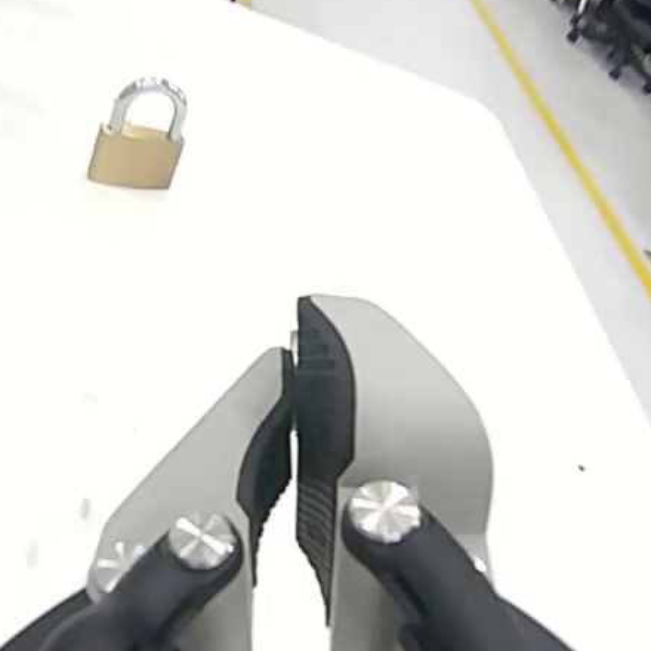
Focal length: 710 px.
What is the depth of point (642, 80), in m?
3.879
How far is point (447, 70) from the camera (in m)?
2.673
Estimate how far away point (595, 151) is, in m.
2.757
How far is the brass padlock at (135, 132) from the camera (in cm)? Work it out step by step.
Physical size: about 4.1 cm
Edge pixels: (103, 124), (182, 144)
Size in pixels = sqrt((182 - 103)^2 + (144 - 124)^2) = 81 px
Distance from the camera = focal length * physical size / size in pixels = 710 * 4.1 / 81 = 35.9 cm
